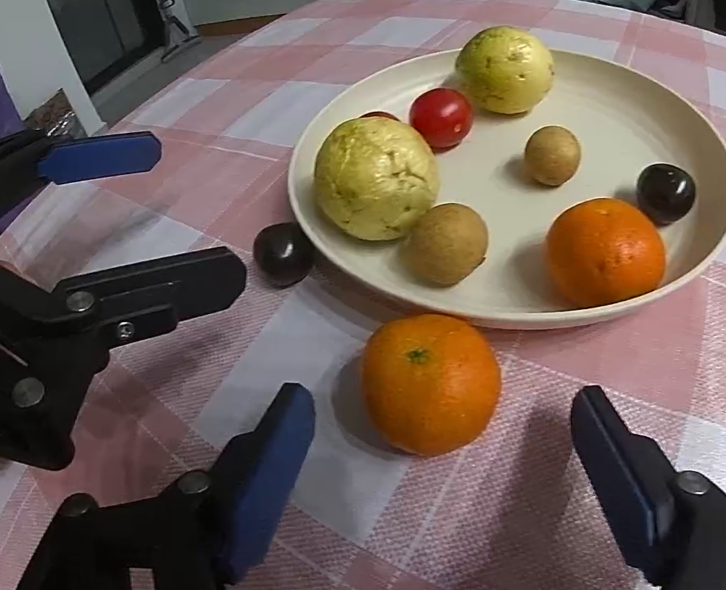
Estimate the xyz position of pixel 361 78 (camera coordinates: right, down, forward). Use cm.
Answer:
(-0.6, -15.4, 29.1)

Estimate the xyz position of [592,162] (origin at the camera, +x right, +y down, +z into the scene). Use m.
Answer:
(0.102, -0.060, 0.176)

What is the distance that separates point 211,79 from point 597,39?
34.0cm

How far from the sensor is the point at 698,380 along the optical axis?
11.0 centimetres

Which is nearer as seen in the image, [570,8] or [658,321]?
[658,321]

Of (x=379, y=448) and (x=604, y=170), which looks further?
(x=604, y=170)

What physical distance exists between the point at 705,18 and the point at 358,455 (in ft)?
4.200

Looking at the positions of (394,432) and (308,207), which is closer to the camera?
(394,432)

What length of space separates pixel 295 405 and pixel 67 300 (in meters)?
0.062

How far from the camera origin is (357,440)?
0.428 feet

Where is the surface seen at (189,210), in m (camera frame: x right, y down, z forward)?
(-0.097, -0.045, 0.230)

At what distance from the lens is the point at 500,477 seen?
0.113m

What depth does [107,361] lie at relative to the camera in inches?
3.64

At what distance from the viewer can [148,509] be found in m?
0.075

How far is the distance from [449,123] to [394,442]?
0.475 feet

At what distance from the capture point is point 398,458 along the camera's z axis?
0.124 m

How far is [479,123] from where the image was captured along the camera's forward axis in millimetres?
212

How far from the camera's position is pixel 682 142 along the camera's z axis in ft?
0.518

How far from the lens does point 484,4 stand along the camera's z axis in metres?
0.373

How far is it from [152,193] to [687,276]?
28.1 centimetres

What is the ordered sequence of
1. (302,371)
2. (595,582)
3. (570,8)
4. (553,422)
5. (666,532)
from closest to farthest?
(666,532)
(595,582)
(553,422)
(302,371)
(570,8)

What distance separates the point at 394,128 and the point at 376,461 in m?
0.110

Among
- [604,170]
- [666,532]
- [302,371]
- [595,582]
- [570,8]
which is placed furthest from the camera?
[570,8]
